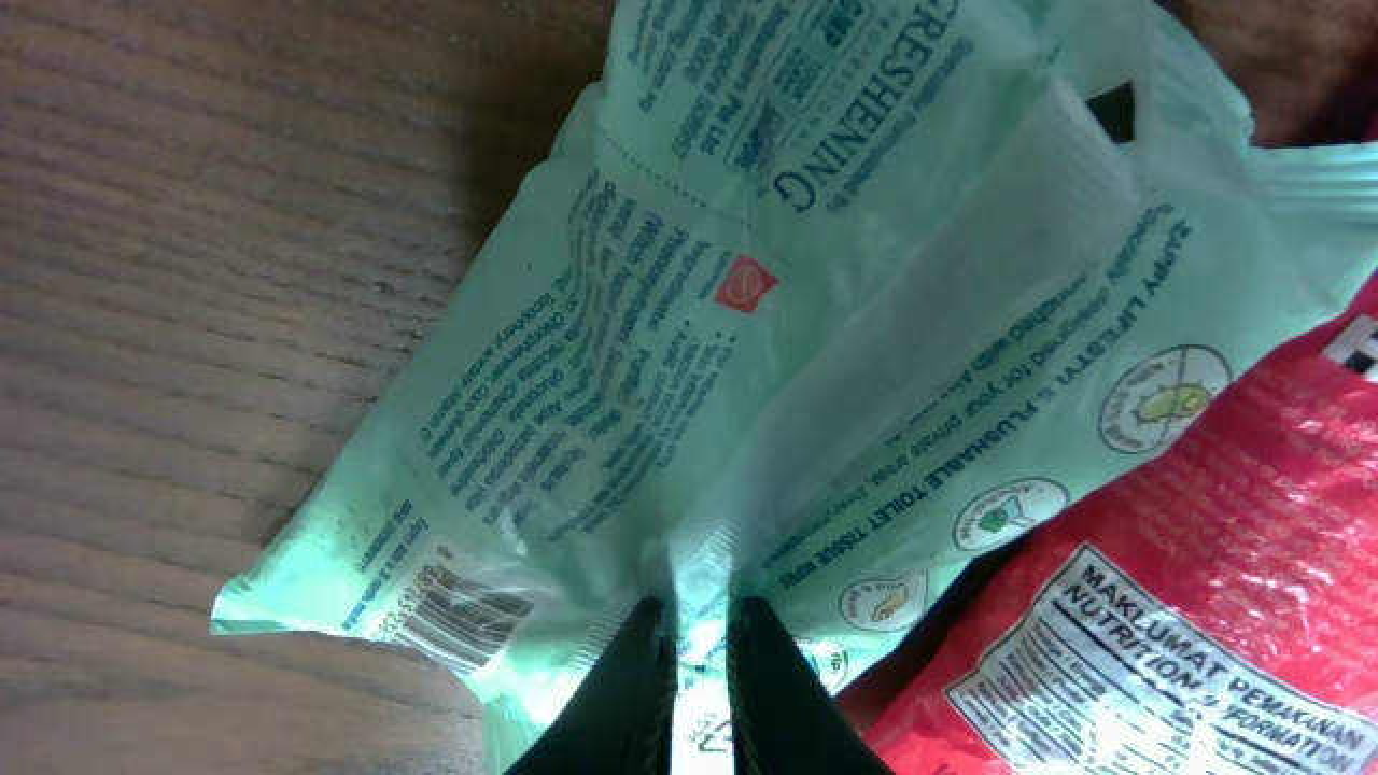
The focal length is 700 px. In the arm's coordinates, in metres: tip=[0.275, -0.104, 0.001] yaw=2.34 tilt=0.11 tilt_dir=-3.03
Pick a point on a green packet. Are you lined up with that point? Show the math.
Green packet: pixel (853, 311)
Going straight down, the gripper lands at: (687, 635)
Gap right in the picture: about 0.017 m
Gap up in the picture: about 0.046 m
Picture right, in the arm's axes = (cos(yaw), sin(yaw)) = (cos(2.34), sin(2.34)) = (-0.696, 0.718)
Picture up, in the arm's axes = (-sin(yaw), cos(yaw)) = (-0.718, -0.696)
Move = gap right * picture right + gap up * picture up = 0.017 * (-0.696, 0.718) + 0.046 * (-0.718, -0.696) = (-0.045, -0.020) m
Target = tip + move = (0.275, -0.104) + (-0.045, -0.020) = (0.230, -0.124) m
Distance to move = sqrt((-0.045)^2 + (-0.020)^2) = 0.049 m
Lined up (within 0.02 m)? 0.049 >= 0.02, so no
